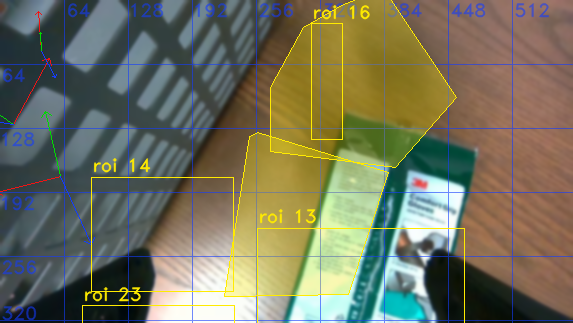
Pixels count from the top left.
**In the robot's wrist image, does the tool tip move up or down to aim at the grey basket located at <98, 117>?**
up

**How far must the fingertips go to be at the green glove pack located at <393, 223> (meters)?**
about 0.204 metres

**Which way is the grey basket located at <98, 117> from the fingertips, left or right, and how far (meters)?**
0.074 metres to the left

